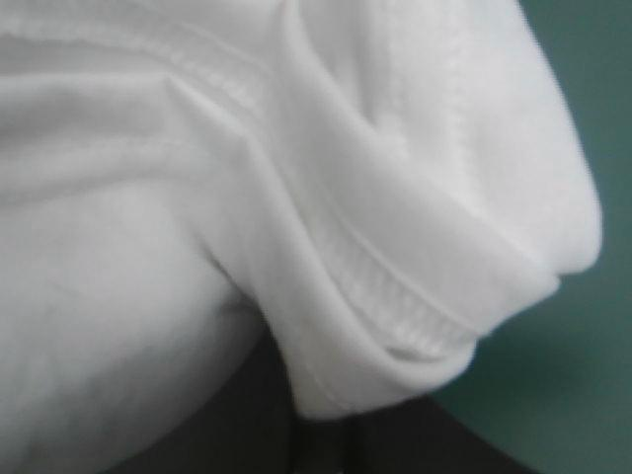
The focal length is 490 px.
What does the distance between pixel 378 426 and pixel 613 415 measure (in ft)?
0.29

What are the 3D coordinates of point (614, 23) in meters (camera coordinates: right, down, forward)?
(0.075, -0.048, 0.123)

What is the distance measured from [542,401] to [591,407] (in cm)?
1.2

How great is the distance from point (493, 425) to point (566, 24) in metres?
0.10

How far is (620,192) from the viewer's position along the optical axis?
124 mm

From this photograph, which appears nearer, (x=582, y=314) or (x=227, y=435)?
(x=227, y=435)

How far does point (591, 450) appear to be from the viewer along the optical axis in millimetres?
126

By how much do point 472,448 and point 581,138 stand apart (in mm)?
91

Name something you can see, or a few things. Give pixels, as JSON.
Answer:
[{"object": "hem", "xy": [326, 248]}]

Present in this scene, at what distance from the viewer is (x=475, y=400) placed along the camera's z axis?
0.13 m

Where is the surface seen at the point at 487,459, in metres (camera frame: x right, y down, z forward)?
(0.022, 0.031, 0.062)

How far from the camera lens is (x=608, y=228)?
12.4 cm

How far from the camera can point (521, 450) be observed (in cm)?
12.8

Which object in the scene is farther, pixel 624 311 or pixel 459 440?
pixel 624 311

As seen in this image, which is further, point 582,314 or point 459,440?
point 582,314

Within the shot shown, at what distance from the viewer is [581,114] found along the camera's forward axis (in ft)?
0.41

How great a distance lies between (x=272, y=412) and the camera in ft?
0.24

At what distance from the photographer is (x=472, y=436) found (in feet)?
0.23
